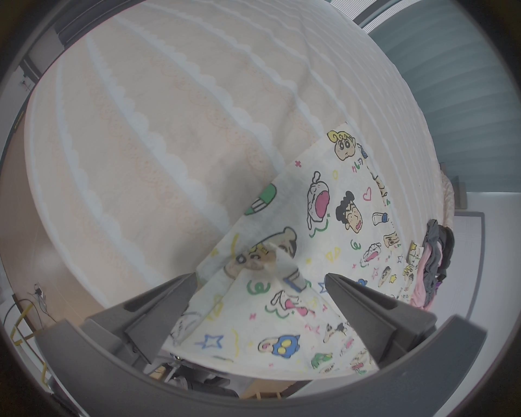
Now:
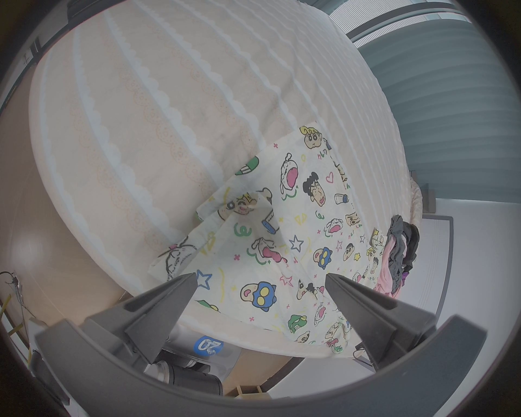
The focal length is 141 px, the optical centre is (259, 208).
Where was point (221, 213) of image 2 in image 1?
[229, 270]
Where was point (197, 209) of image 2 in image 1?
[197, 268]
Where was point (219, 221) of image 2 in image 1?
[226, 281]
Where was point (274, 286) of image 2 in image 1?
[298, 336]
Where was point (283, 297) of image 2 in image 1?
[308, 341]
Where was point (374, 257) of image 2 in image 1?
[409, 275]
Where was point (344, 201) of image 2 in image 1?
[384, 221]
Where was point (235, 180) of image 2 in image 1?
[245, 222]
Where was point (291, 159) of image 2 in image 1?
[320, 179]
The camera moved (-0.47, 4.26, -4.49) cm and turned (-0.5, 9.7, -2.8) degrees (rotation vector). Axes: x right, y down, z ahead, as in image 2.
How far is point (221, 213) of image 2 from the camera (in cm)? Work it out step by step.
In image 1: (229, 270)
Lens distortion: small
With the camera's turn undone = (229, 270) rotated by (0.5, -9.7, 2.8) degrees = (200, 270)
Parallax in y = 270 - 213 = 57 px
Pixels from centre = 270 - 208 = 62 px
Depth = (focal length · move down - pixels from centre · move ahead) / parallax = (141 · 4.26 - 62 · (-4.49)) / 57 = (600.66 - (-278.38)) / 57 = 879.04 / 57 = 15.4 cm
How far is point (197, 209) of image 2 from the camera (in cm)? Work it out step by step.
In image 1: (197, 268)
Lens distortion: too large to triangulate
Depth by eye ≈ 13.9 cm
